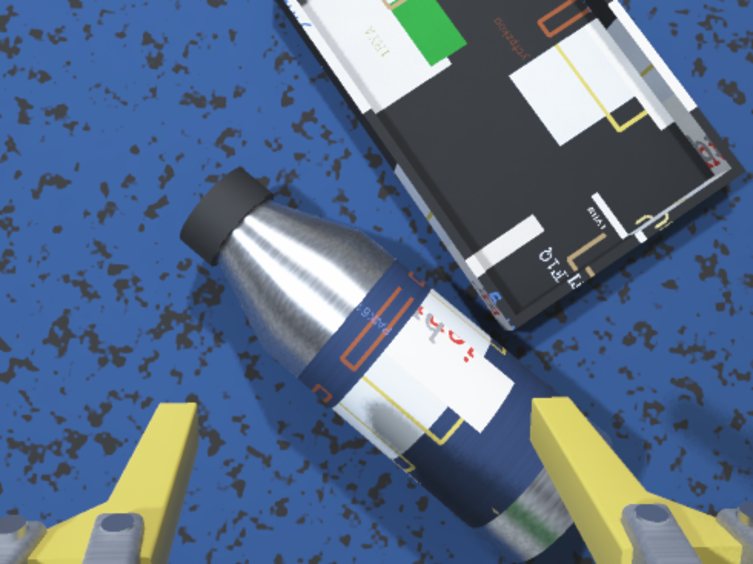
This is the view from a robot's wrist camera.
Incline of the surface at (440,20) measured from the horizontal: 0°
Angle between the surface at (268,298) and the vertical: 52°
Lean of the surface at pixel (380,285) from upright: 56°
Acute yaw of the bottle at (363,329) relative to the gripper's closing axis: 41°
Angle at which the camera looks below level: 85°
